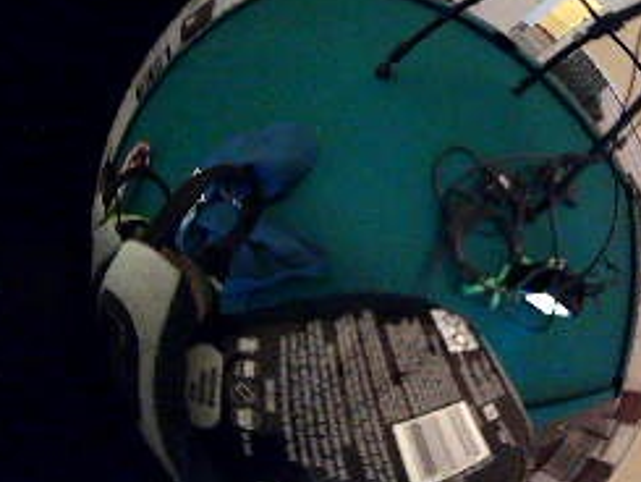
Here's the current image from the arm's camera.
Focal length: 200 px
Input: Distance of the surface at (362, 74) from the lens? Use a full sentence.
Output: From the lens, the surface at (362, 74) is about 35.3 cm away.
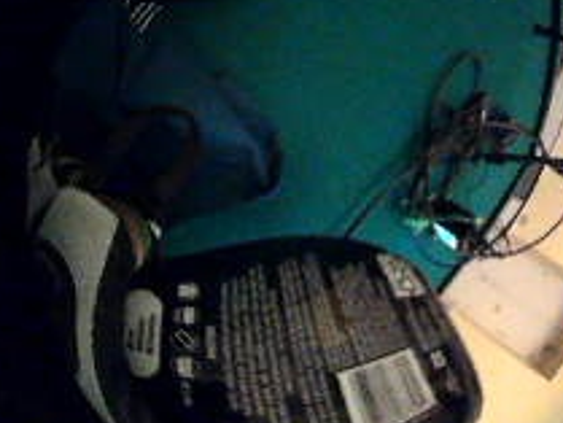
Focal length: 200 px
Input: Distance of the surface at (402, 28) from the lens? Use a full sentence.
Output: From the lens, the surface at (402, 28) is about 13.0 cm away.
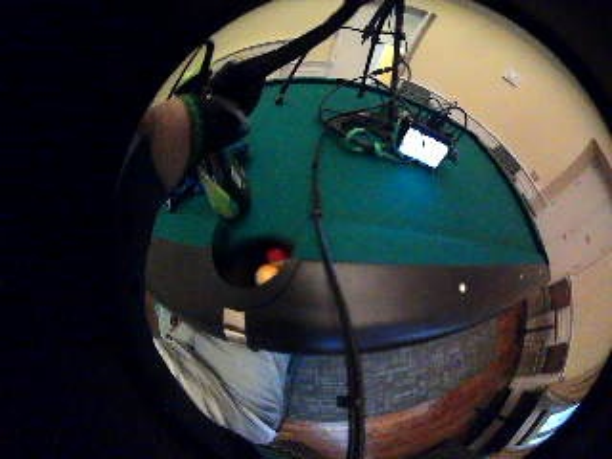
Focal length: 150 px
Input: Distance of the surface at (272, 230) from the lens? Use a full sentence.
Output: From the lens, the surface at (272, 230) is about 21.7 cm away.
